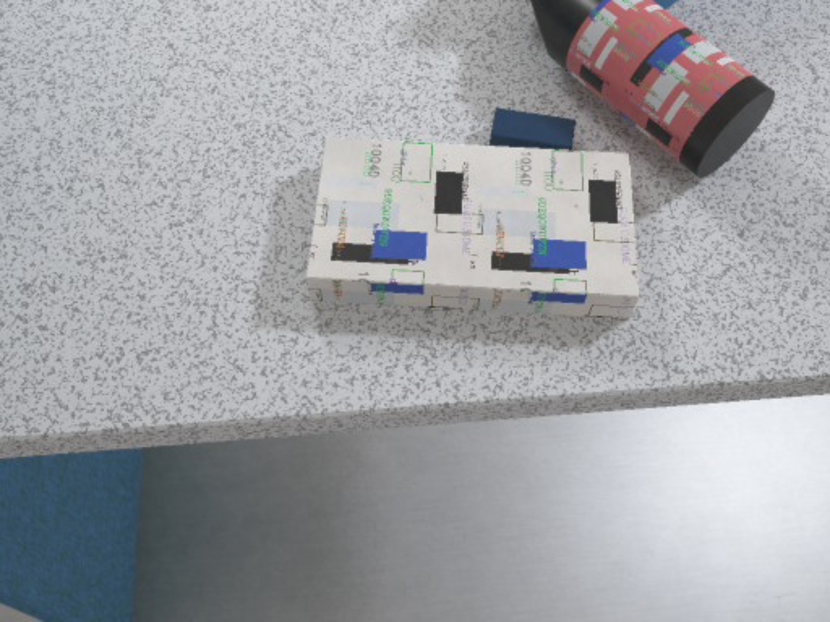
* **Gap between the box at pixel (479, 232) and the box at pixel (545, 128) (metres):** 0.010
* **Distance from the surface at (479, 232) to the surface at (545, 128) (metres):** 0.100
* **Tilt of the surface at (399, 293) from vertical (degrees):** 0
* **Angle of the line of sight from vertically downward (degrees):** 28
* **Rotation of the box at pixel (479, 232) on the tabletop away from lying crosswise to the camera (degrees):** 4
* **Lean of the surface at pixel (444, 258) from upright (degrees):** 90
